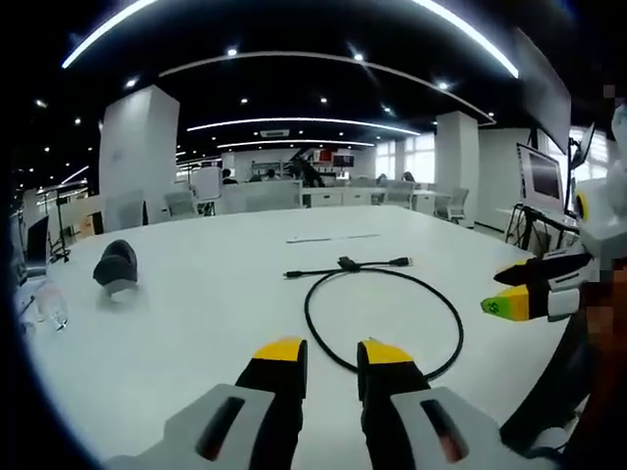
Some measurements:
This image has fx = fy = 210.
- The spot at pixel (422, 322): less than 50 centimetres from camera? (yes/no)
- yes
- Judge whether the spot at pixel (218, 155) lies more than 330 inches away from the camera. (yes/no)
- no
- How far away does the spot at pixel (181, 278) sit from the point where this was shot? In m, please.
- 0.343 metres
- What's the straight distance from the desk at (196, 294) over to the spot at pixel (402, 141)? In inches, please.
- 272.3 inches
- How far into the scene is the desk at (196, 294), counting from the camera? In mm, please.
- 297 millimetres
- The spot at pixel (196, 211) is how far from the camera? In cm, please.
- 207.6 centimetres
